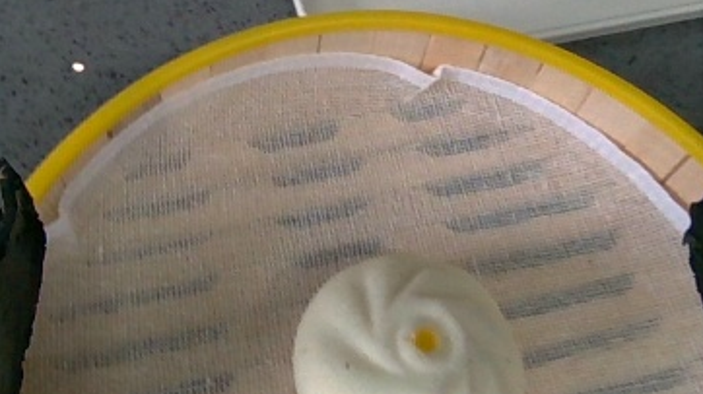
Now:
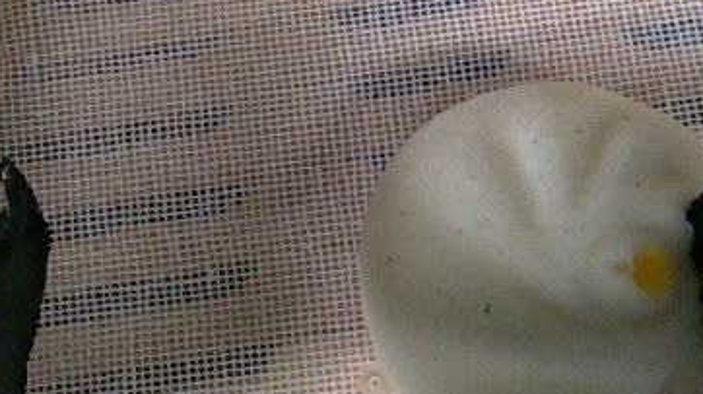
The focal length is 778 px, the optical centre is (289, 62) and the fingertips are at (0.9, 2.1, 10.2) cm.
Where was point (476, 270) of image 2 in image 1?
[342, 347]
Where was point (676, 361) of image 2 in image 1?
[444, 391]
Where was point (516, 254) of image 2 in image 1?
[361, 337]
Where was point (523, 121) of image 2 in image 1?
[371, 270]
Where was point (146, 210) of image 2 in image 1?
[168, 342]
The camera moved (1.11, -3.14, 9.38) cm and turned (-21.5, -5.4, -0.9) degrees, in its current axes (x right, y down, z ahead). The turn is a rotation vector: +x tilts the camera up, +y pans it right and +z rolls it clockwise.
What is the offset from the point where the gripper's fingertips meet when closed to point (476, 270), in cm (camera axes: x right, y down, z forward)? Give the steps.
Same point in image 1: (342, 347)
Lens distortion: small
With the camera's turn undone = (342, 347) rotated by (21.5, 5.4, 0.9) degrees = (410, 46)
Shift in y = 46 - 270 = -224 px
Pixels from centre = 46 - 62 = -16 px
Depth = (focal length * move down - pixels from centre * move ahead) / shift = (778 * (-3.14) - (-16) * 9.38) / (-224) = (-2442.92 - (-150.08)) / (-224) = -2292.84 / (-224) = 10.2 cm
Right of the camera = (x - centre x) * depth / focal length = (476 - 289) * 10.2 / 778 = 2.5 cm
Down from the camera = (y - centre y) * depth / focal length = (270 - 62) * 10.2 / 778 = 2.7 cm
From the fingertips = (right, down, depth) - fingertips = (2.5, 2.7, 10.2) - (0.9, 2.1, 10.2) = (1.6, 0.6, 0.0) cm
Would closing now pinch that exact spot? yes
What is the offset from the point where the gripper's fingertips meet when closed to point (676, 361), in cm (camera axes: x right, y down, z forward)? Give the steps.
Same point in image 1: (444, 391)
Lens distortion: small
With the camera's turn undone = (444, 391) rotated by (21.5, 5.4, 0.9) degrees = (504, 87)
Shift in y = 87 - 361 = -274 px
Pixels from centre = 87 - 62 = 25 px
Depth = (focal length * move down - pixels from centre * move ahead) / shift = (778 * (-3.14) - 25 * 9.38) / (-274) = (-2442.92 - 234.5) / (-274) = -2677.42 / (-274) = 9.8 cm
Right of the camera = (x - centre x) * depth / focal length = (676 - 289) * 9.8 / 778 = 4.9 cm
Down from the camera = (y - centre y) * depth / focal length = (361 - 62) * 9.8 / 778 = 3.8 cm
From the fingertips = (right, down, depth) - fingertips = (4.9, 3.8, 9.8) - (0.9, 2.1, 10.2) = (4.0, 1.7, -0.4) cm
Would closing now pinch that exact spot? maybe
